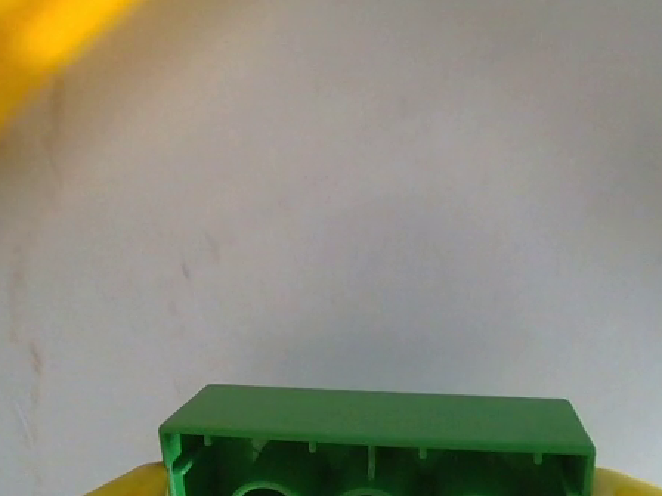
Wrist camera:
> Out of pixel <476, 403> and pixel <62, 101>, which is closer in?
pixel <476, 403>
> Depth to pixel <133, 186>, please.
14.2 cm
> Report the depth value at pixel <627, 152>.
13.1 cm
